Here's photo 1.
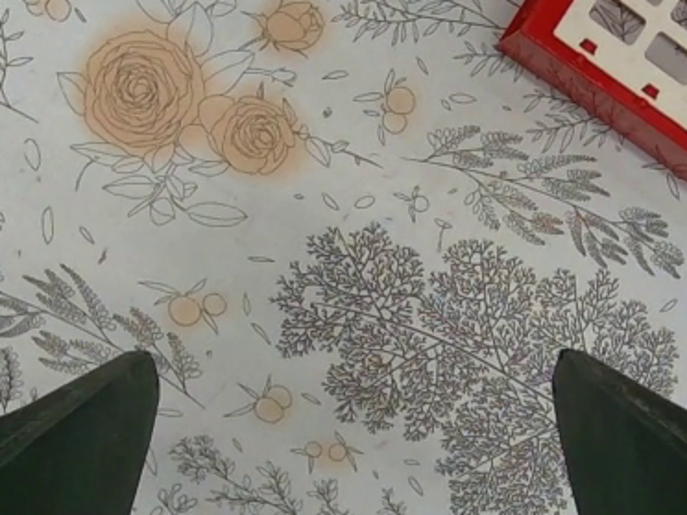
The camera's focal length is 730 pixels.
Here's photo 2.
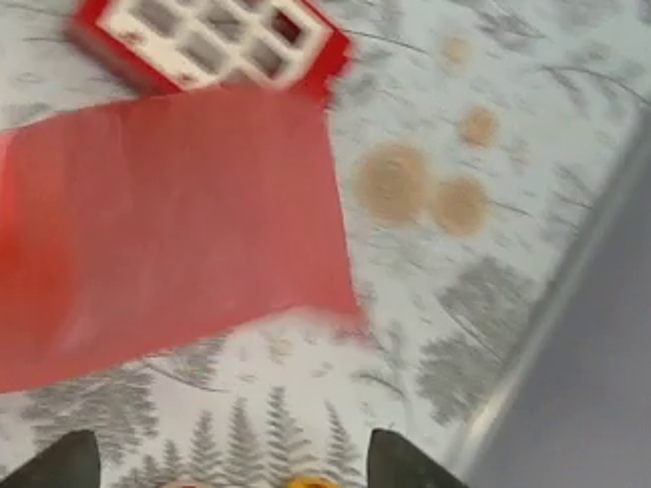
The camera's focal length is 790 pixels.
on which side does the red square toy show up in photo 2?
left
